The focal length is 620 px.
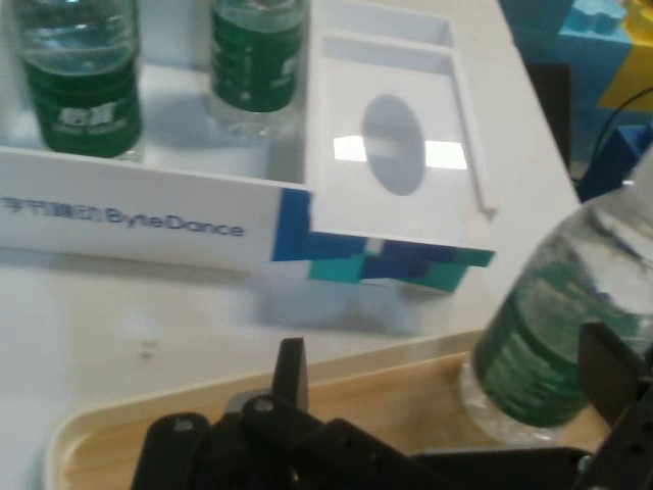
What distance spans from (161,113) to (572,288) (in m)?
0.319

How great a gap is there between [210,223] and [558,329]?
0.188 meters

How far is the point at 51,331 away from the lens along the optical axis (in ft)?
1.089

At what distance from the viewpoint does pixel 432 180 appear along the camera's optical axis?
1.161 feet

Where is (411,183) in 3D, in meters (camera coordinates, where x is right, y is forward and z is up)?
(0.049, 0.358, 0.035)

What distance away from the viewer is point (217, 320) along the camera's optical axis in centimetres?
35.4

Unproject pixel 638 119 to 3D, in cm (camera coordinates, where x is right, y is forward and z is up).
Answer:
(65.2, 130.9, 26.1)

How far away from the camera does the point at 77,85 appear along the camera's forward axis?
32.3cm

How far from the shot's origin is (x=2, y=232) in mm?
347

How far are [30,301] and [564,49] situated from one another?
1.113m

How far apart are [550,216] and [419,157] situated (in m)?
0.148

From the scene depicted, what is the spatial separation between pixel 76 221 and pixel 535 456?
294mm

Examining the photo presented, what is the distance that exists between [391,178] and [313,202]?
6.2cm

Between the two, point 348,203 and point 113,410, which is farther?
point 348,203

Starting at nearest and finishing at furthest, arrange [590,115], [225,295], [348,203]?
[348,203] < [225,295] < [590,115]

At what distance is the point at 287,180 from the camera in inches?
16.99

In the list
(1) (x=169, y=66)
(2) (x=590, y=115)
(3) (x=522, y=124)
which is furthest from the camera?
(2) (x=590, y=115)

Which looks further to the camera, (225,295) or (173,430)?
(225,295)

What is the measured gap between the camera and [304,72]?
42.5 cm

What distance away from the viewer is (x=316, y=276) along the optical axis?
14.98 inches

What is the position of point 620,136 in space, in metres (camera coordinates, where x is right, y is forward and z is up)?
(0.471, 1.001, 0.174)

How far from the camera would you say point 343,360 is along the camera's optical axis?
34.1 centimetres

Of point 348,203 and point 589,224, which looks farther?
point 348,203
